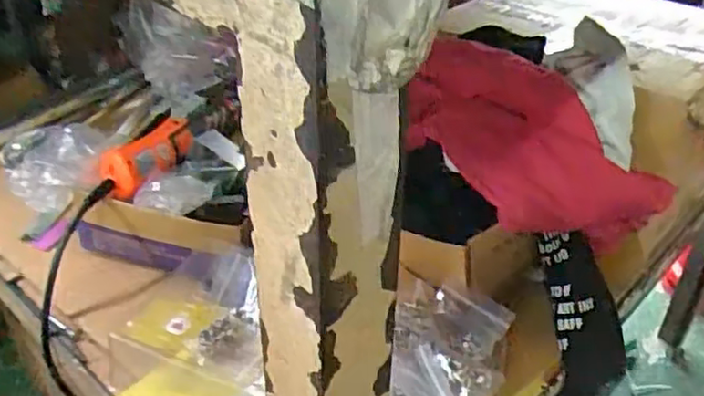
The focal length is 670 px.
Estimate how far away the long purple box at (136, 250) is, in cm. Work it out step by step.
Opposite edges: (80, 244), (252, 276)
True span: about 15.8 cm
Span in the image = sqrt((252 - 80)^2 + (276 - 244)^2) = 175 px
Depth = focal length * true span / span in the image = 670 * 15.8 / 175 = 60.5 cm
